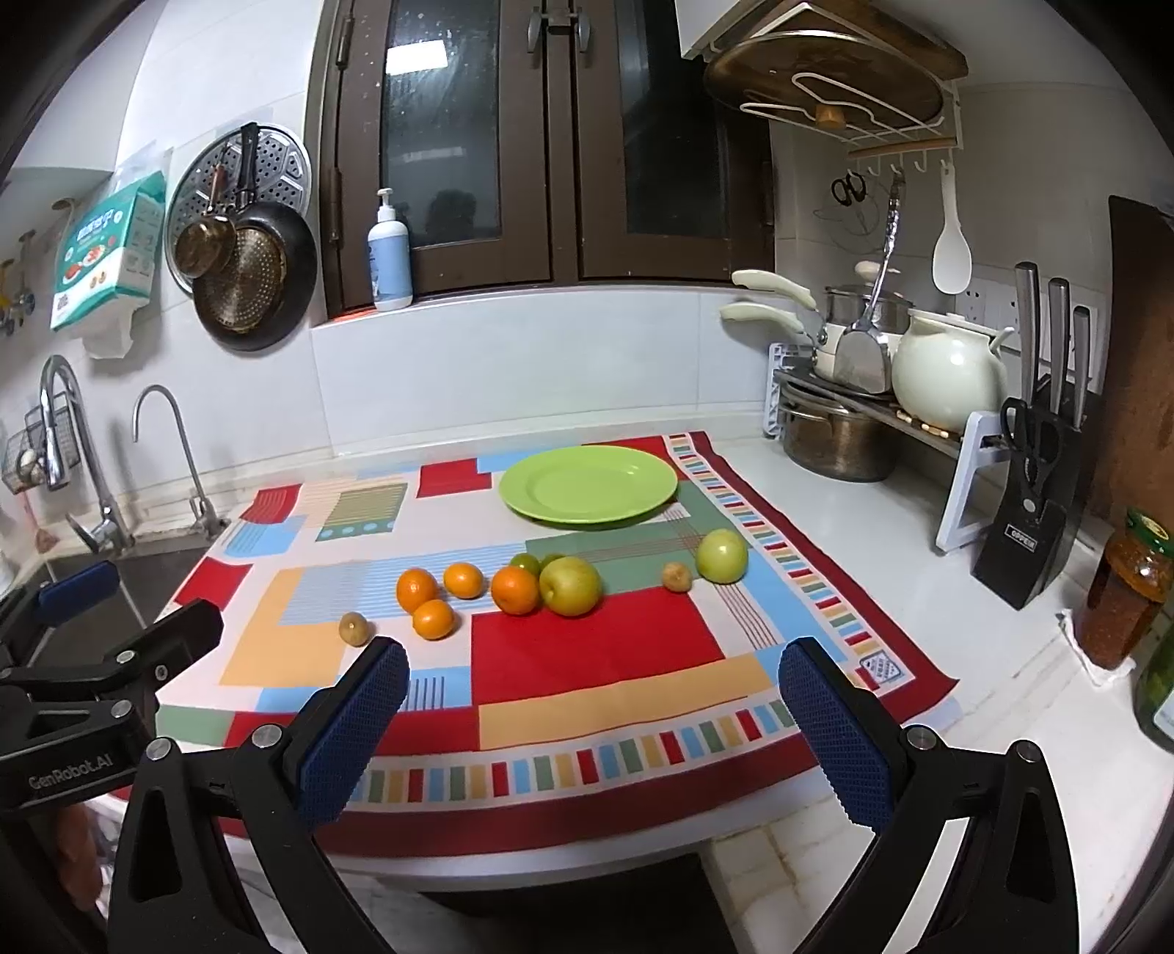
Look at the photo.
After turning the printed photo 180 degrees, which side of the white kettle is the yellow-green apple at pixel x=571, y=585 on, right or left?
=> Right.
If the yellow-green apple at pixel x=571, y=585 tows the white kettle behind it, which way is the pair heading in the image, left or right?
=> Left.
